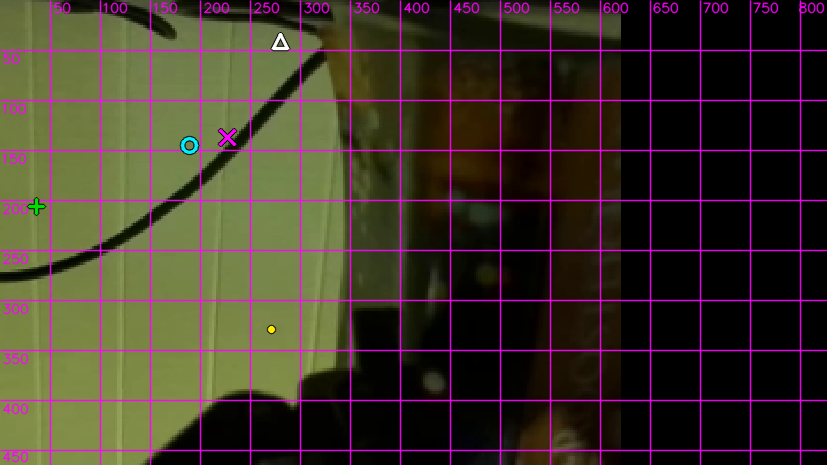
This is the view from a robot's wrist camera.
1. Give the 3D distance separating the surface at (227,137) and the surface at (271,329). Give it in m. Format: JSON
{"answer_m": 0.144}
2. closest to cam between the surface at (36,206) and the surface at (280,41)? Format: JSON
{"answer": "surface at (280,41)"}
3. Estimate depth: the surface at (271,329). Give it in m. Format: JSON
{"answer_m": 0.531}
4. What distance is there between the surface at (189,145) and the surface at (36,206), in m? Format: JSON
{"answer_m": 0.152}
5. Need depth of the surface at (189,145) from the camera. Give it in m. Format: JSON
{"answer_m": 0.520}
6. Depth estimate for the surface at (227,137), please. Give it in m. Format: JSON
{"answer_m": 0.507}
